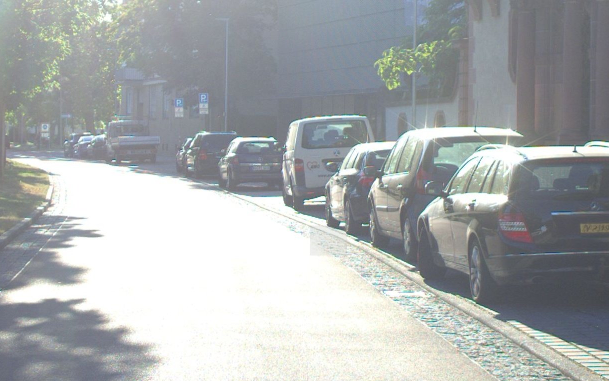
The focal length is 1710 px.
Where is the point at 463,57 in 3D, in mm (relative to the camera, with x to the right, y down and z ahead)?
(4456, -3702, 48043)

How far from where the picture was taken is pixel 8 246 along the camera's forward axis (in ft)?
71.2

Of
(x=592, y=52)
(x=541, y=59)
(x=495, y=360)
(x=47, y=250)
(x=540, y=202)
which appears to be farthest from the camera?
(x=541, y=59)

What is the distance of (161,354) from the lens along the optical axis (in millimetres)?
11789

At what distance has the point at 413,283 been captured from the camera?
18360 mm

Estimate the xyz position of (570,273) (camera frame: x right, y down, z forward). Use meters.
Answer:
(2.34, 0.72, 15.14)

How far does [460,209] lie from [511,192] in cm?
163

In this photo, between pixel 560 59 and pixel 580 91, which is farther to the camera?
pixel 560 59

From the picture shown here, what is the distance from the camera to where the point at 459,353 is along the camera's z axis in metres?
12.4

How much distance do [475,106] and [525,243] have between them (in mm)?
32540

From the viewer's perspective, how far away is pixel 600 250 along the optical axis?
1508cm

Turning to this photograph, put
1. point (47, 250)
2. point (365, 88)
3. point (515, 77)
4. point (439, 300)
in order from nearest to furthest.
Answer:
point (439, 300) < point (47, 250) < point (515, 77) < point (365, 88)

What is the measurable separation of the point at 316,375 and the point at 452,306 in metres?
5.30

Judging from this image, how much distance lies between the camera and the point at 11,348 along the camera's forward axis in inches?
483

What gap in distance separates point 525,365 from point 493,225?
3.33 m

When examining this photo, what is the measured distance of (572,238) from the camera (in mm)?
15054

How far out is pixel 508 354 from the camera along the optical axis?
12.6 metres

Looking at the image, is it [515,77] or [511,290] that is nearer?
[511,290]

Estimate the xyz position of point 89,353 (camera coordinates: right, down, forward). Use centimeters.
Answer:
(-148, 111, 1179)

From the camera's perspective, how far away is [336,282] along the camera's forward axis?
18115mm

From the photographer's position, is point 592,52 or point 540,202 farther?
point 592,52

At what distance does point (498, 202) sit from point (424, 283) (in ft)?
8.95

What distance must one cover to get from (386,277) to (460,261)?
5.31 ft
